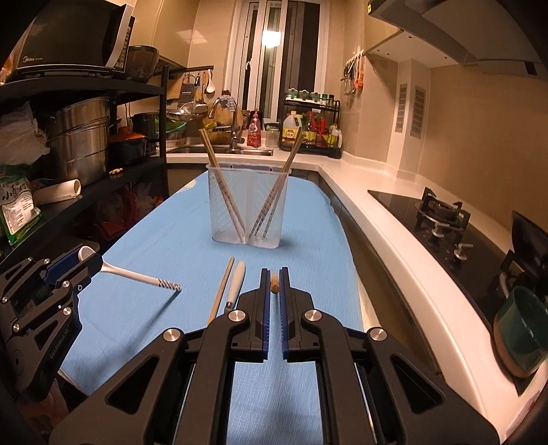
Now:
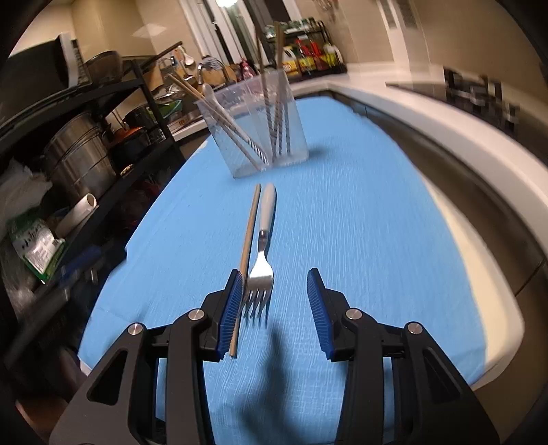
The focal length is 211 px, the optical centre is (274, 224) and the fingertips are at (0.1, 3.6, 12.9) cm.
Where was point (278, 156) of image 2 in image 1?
[254, 234]
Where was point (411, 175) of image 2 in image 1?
[352, 289]
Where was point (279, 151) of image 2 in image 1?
[257, 229]
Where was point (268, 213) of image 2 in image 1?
[235, 288]
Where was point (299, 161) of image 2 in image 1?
[270, 247]
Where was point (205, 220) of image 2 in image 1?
[182, 270]
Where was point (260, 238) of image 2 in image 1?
[227, 307]
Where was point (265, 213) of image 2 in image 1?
[233, 288]
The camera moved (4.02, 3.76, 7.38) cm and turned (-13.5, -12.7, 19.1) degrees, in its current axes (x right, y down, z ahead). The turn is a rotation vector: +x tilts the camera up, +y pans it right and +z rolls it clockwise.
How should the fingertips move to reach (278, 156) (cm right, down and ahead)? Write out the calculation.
In image 1: (254, 234)
Lens distortion: too large to triangulate
Depth by eye ≈ 33.9 cm
Right of the camera ≈ 0.7 cm
Down from the camera ≈ -11.3 cm
Offset = (right, down, depth) − fingertips = (0.7, -11.3, 33.9) − (0.1, 3.6, 12.9) = (0.6, -14.9, 21.0) cm
Is that point where the fingertips would close? no
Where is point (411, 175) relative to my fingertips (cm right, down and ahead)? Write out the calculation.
In image 1: (352, 289)
Lens distortion: too large to triangulate
Depth by eye ≈ 22.3 cm
Right of the camera ≈ 17.6 cm
Down from the camera ≈ -6.3 cm
Offset = (right, down, depth) − fingertips = (17.6, -6.3, 22.3) − (0.1, 3.6, 12.9) = (17.5, -9.9, 9.4) cm
Is that point where the fingertips would close? no
